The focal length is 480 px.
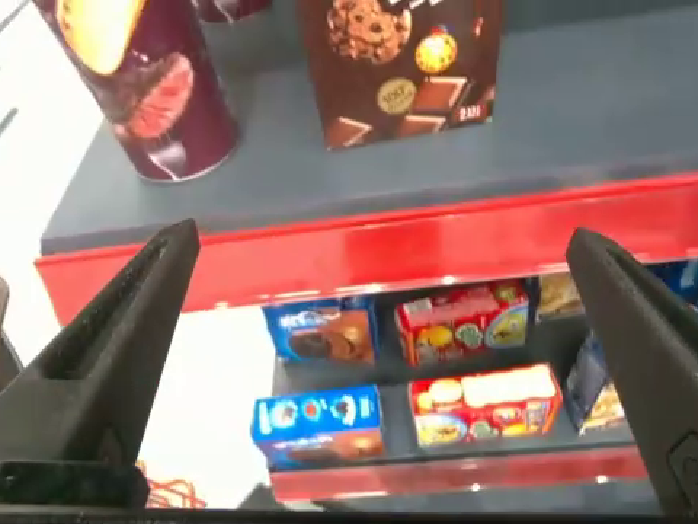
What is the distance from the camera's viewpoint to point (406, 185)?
225 mm

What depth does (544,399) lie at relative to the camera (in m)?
0.478

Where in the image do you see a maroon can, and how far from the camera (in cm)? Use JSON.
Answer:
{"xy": [149, 80], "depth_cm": 21.0}

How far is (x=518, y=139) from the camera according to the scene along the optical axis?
235 millimetres

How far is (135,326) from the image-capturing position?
0.089 metres

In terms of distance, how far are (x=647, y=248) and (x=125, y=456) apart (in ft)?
0.771

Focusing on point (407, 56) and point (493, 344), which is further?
point (493, 344)

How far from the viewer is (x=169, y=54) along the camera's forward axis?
208mm

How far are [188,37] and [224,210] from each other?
79mm

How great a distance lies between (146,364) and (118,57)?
15.9 cm

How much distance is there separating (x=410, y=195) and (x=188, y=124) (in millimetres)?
114

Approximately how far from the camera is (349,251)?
231 millimetres

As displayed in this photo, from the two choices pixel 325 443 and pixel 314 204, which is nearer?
pixel 314 204

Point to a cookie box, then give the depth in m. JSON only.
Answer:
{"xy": [403, 66], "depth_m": 0.219}

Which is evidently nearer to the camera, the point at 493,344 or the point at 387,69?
the point at 387,69

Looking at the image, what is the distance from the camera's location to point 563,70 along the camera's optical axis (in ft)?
0.872

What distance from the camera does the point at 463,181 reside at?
0.222 m

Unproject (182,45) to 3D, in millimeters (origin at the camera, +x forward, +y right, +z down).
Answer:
(211, -74, -96)

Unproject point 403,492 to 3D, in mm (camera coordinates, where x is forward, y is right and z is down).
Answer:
(543, 63, 266)
